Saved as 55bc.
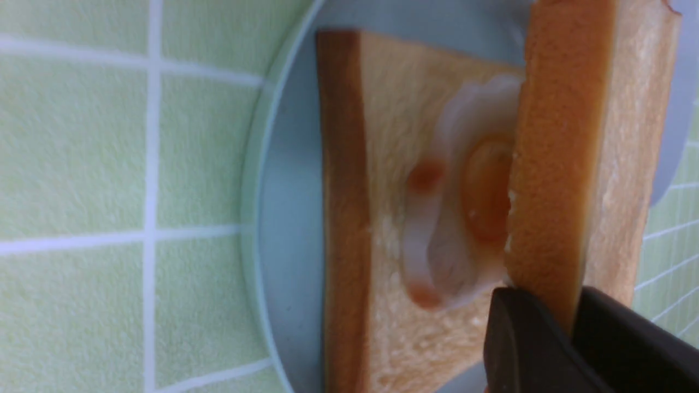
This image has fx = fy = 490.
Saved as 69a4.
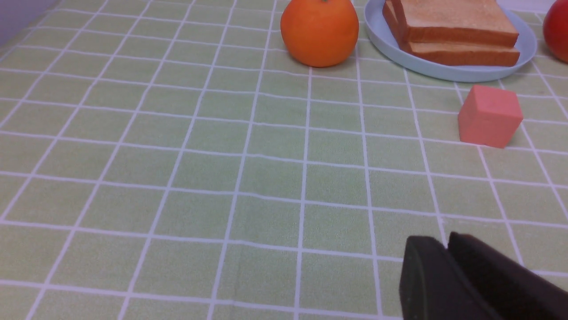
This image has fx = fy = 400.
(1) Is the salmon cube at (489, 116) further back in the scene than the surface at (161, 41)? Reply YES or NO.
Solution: NO
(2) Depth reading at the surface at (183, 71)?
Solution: Estimated at 38.0cm.
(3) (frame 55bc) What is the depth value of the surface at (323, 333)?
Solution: It's 15.1cm away.
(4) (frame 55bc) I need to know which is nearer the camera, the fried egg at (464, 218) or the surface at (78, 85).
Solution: It's the surface at (78, 85).
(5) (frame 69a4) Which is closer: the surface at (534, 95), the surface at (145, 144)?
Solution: The surface at (145, 144) is nearer.
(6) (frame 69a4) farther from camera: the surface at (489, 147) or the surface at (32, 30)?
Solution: My answer is the surface at (32, 30).
